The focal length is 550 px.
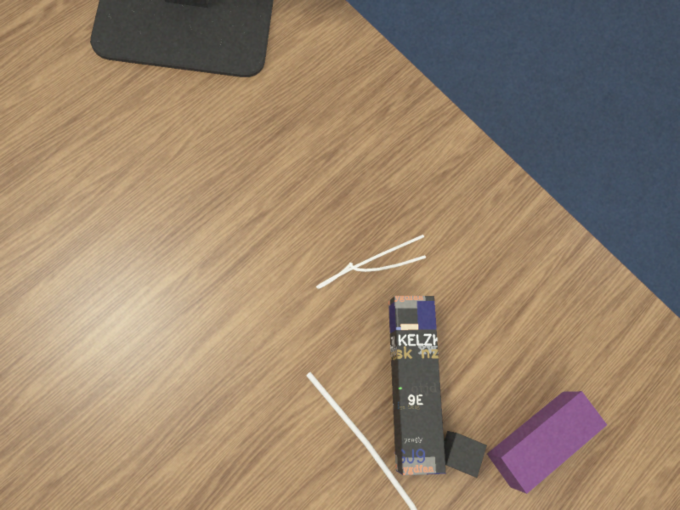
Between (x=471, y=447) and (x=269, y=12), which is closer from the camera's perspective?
(x=471, y=447)

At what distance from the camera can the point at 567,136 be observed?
1810 mm

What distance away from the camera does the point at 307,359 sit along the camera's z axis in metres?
0.623

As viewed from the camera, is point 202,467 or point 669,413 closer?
point 202,467

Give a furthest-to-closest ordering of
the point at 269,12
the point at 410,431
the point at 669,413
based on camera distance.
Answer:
1. the point at 269,12
2. the point at 669,413
3. the point at 410,431

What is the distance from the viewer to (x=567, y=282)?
2.228 feet

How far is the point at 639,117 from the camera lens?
185.7cm

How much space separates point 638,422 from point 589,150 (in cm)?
136.8

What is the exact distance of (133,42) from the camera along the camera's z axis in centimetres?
69.1

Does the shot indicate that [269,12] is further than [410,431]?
Yes

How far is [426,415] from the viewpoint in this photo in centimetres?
58.2

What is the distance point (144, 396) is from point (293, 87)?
0.418 metres

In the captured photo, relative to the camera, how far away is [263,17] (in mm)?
720

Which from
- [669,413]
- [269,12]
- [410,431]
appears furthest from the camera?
[269,12]

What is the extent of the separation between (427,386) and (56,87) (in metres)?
0.572

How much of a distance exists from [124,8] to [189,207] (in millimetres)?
282

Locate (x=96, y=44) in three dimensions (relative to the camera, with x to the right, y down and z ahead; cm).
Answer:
(-30.6, -26.4, 68.6)

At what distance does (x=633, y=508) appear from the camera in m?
0.617

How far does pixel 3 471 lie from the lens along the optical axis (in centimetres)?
56.3

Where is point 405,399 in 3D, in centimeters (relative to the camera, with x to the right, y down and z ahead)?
(7.0, 15.5, 58.4)

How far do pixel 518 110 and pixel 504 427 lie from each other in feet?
4.685

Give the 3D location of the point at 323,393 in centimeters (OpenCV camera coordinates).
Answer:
(-1.9, 15.4, 60.9)

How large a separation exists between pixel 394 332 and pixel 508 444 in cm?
17.3
